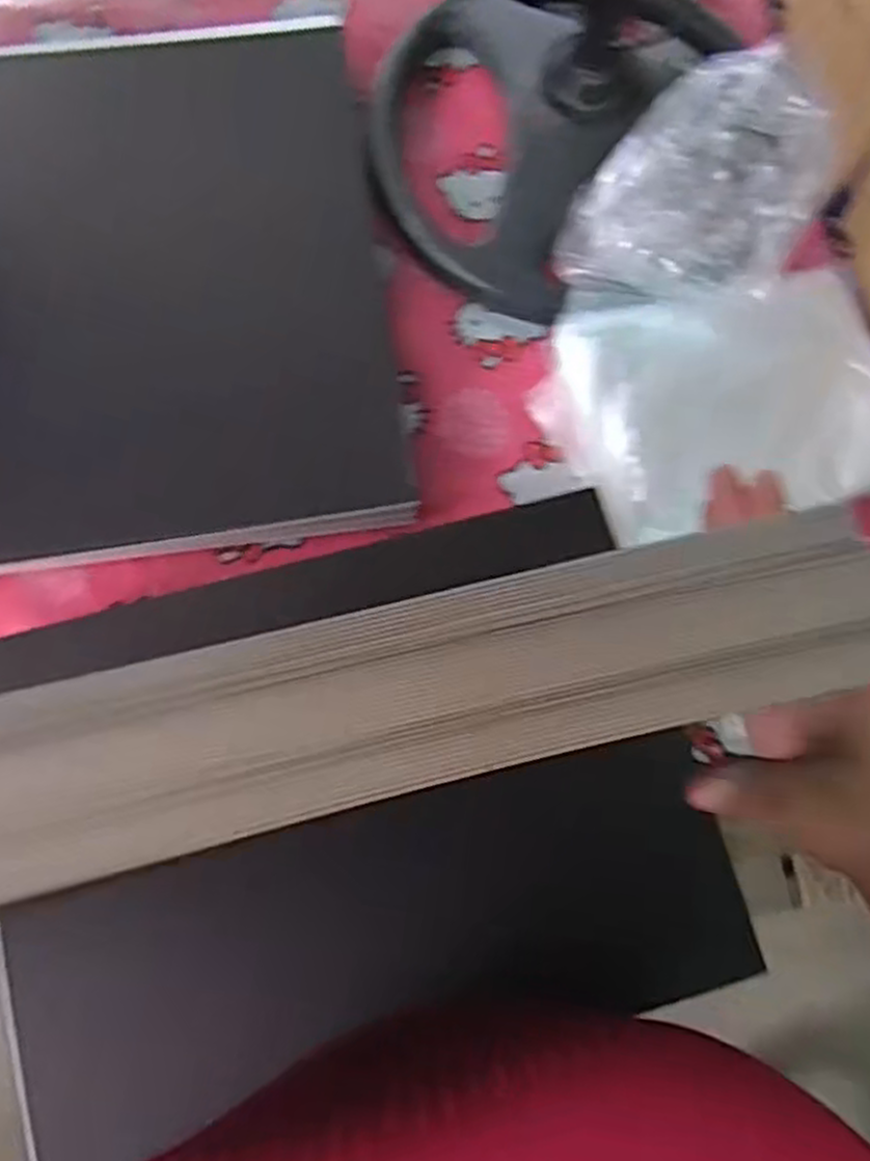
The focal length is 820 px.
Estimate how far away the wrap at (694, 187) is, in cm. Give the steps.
Edge pixels: (779, 42), (578, 294)
Actual size ≈ 27.6 cm
Size in pixels = sqrt((779 - 578)^2 + (294 - 42)^2) = 322 px
Depth = focal length * actual size / size in pixels = 820 * 27.6 / 322 = 70.3 cm
